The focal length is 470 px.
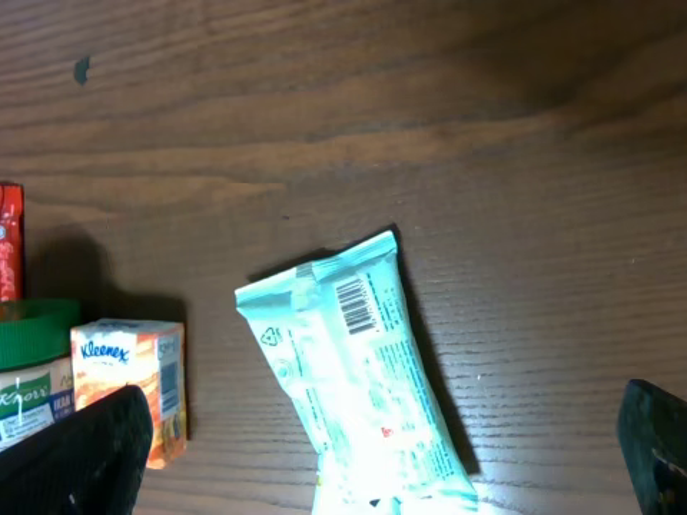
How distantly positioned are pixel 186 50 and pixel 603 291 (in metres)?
0.235

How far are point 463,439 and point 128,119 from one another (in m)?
0.243

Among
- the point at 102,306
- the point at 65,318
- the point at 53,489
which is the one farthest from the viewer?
the point at 102,306

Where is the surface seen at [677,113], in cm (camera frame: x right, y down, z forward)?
(13.7, -5.9, 17.9)

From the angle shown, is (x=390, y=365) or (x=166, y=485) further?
(x=166, y=485)

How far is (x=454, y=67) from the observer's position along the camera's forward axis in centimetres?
20.5

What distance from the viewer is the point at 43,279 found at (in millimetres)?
291

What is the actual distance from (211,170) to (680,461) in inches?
9.02

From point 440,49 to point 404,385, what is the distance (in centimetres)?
15.2

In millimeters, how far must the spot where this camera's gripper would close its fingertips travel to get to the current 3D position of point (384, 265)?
125

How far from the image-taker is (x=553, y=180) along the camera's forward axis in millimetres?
197

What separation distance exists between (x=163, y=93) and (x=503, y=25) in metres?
0.174

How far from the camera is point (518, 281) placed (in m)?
0.206

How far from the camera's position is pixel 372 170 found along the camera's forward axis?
22.2 cm

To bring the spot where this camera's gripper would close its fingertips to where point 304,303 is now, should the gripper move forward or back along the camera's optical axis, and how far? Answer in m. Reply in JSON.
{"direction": "forward", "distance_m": 0.125}

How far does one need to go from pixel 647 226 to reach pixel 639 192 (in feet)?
0.050

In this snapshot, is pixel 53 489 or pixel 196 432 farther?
pixel 196 432

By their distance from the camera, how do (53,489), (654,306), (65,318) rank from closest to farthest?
1. (53,489)
2. (654,306)
3. (65,318)

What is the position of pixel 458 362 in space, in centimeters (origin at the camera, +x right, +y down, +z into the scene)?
(5.5, 5.0, 21.9)

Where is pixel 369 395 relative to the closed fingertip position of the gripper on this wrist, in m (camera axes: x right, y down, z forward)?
(0.006, 0.028, 0.115)

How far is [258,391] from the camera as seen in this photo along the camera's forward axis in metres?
0.254

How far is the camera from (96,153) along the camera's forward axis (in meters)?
0.269

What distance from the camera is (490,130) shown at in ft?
0.667

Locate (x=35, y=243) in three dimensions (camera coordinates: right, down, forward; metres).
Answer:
(-0.184, -0.008, 0.290)

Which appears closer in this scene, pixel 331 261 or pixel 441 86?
pixel 441 86

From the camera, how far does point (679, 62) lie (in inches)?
6.98

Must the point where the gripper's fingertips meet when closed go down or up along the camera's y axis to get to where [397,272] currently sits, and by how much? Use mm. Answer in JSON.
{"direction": "up", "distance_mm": 28}
